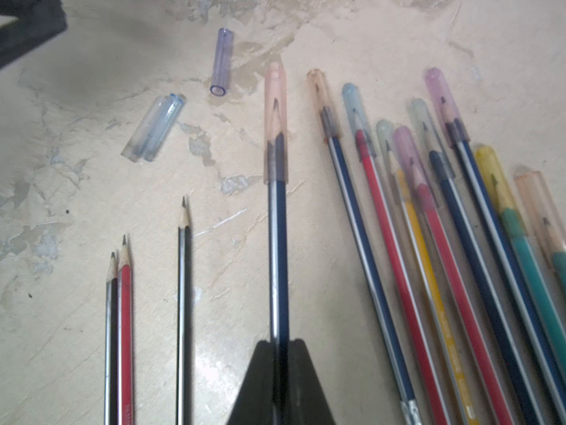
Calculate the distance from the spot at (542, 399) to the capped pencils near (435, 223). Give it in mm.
85 millimeters.
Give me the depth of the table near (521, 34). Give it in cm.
17 centimeters.
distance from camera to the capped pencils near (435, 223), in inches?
6 inches.
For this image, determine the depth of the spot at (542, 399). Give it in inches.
5 inches.
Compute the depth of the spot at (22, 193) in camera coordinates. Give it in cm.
19 centimeters.
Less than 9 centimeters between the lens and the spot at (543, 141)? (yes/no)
No.
